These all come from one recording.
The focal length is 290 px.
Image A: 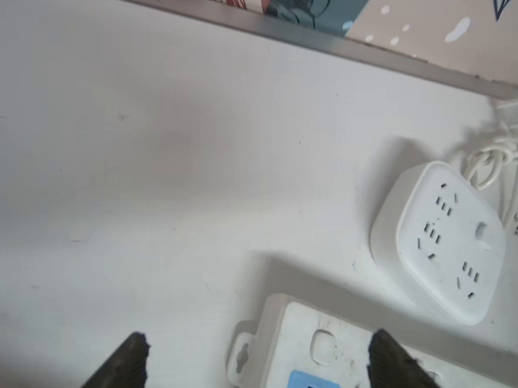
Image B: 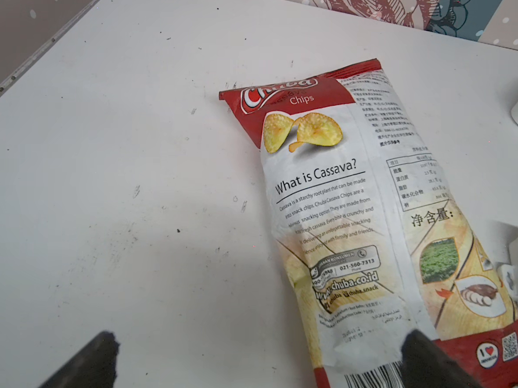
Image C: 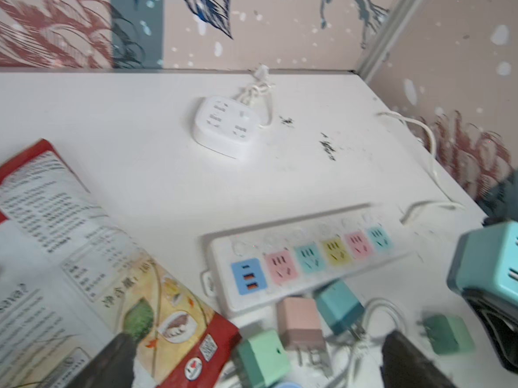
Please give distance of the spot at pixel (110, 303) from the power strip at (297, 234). Approx. 22.1 centimetres.
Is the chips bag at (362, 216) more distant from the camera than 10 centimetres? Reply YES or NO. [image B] YES.
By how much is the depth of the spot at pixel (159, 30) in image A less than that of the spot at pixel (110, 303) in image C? 4.4 centimetres.
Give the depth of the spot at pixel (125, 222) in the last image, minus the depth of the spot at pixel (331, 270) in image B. 12.1 centimetres.
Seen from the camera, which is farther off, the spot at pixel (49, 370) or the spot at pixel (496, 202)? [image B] The spot at pixel (496, 202).
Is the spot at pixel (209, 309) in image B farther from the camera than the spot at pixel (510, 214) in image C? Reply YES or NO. NO.
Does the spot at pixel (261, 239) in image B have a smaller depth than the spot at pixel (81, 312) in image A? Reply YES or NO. NO.
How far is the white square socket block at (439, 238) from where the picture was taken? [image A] Approx. 22.3 centimetres.
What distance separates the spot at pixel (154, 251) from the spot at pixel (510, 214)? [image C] Approx. 70.7 centimetres.
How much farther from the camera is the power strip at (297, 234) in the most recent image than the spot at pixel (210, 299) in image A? 19.4 centimetres.
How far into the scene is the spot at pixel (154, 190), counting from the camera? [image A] Approx. 18.7 centimetres.
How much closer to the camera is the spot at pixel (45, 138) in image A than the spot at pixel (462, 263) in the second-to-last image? 4.6 centimetres.
